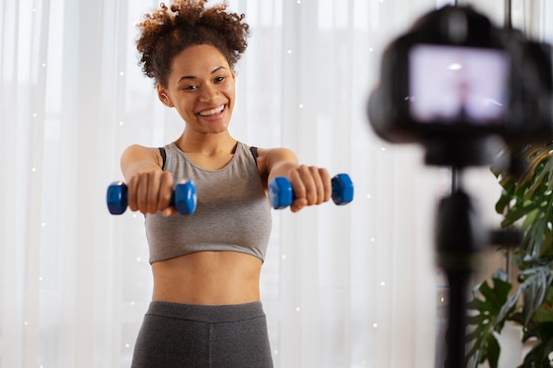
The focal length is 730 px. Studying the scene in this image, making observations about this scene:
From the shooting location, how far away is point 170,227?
127cm

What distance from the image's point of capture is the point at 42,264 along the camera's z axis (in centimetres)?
257

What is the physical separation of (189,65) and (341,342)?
1.64m

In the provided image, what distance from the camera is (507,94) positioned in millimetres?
354

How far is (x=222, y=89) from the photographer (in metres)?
1.31

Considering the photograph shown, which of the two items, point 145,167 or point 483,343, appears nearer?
point 145,167

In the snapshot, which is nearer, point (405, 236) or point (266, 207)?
point (266, 207)

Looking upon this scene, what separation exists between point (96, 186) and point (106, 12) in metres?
0.62

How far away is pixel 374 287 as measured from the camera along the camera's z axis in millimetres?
2695

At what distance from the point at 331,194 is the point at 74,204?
1.74 metres

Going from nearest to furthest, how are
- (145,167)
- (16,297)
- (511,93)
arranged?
(511,93)
(145,167)
(16,297)

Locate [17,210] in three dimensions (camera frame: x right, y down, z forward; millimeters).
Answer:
(-901, 93, 2561)

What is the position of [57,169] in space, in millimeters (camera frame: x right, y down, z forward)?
(-764, -52, 2573)

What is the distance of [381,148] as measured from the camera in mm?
2691

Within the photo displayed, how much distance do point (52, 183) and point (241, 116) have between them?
2.30 ft

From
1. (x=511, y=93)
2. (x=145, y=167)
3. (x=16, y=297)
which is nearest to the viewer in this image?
(x=511, y=93)

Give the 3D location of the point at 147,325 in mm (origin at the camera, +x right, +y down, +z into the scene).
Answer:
(-223, 244, 1273)

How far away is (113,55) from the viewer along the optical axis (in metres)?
2.59

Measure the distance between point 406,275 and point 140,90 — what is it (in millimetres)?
1178

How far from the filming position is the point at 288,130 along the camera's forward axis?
2.63m

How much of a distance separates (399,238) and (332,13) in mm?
865

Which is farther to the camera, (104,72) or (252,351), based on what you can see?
(104,72)

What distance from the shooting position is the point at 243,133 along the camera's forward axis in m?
2.61
